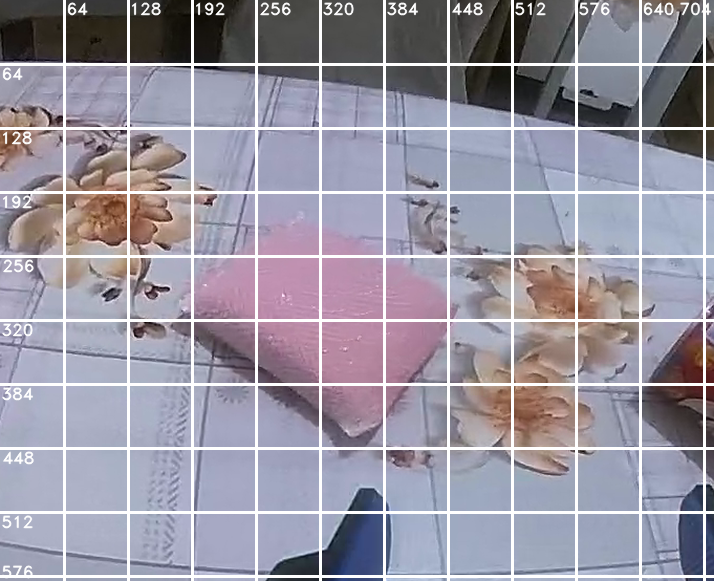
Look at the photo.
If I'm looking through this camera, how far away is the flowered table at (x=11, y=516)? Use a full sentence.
The estimated depth of the flowered table at (x=11, y=516) from the camera is 22.7 cm.
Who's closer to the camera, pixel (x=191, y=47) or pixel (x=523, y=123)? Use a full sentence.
Between pixel (x=191, y=47) and pixel (x=523, y=123), the lens is nearest to pixel (x=523, y=123).
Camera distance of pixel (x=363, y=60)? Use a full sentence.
From where the picture was taken, pixel (x=363, y=60) is about 118.9 cm away.
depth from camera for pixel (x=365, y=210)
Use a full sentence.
In this image, the depth of pixel (x=365, y=210) is roughly 38.6 cm.
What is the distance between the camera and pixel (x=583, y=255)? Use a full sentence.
From where the picture was taken, pixel (x=583, y=255) is about 38.6 cm away.
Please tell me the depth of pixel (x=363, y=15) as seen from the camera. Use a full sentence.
The camera is separated from pixel (x=363, y=15) by 113.0 cm.
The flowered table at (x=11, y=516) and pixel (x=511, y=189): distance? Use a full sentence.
The distance of the flowered table at (x=11, y=516) from pixel (x=511, y=189) is about 35.2 cm.
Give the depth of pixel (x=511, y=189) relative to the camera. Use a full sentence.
The scene depth at pixel (x=511, y=189) is 42.1 cm.
